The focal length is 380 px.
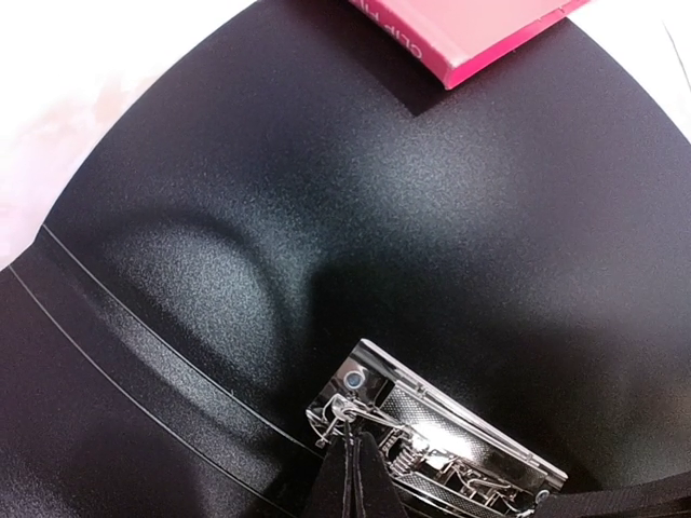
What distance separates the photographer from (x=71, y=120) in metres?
0.103

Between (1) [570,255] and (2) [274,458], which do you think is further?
(1) [570,255]

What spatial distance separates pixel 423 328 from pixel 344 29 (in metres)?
0.100

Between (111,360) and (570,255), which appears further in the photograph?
(570,255)

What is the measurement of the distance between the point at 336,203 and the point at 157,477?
0.093 m

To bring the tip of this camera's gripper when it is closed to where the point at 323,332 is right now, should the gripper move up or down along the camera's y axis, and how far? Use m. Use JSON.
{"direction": "up", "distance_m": 0.032}

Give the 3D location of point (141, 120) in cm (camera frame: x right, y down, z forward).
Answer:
(-6.3, -4.3, 10.1)

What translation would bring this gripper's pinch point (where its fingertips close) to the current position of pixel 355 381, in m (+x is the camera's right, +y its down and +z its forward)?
(0.001, -0.019, 0.001)

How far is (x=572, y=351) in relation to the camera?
108mm

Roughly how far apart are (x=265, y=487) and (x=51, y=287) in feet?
0.279

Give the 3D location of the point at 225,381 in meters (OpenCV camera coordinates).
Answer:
(-0.032, 0.032, 0.093)

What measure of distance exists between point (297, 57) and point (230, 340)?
8.9 centimetres

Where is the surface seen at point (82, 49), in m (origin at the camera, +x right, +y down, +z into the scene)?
(-0.102, -0.081, 0.107)

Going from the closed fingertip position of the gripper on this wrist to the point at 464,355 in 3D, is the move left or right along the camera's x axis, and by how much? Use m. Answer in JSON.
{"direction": "right", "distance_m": 0.032}

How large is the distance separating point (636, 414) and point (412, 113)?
13.9 centimetres

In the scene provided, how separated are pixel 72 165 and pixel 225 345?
80 mm

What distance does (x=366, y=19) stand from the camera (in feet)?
0.379

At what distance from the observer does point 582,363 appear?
10.8cm

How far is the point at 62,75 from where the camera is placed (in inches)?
4.10

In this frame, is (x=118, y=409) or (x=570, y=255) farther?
(x=570, y=255)

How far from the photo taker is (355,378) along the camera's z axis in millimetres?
96

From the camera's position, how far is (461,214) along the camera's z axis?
0.108 m

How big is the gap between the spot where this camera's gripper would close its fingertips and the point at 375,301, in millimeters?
41

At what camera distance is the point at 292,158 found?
0.104 m

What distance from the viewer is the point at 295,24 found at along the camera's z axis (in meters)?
0.113
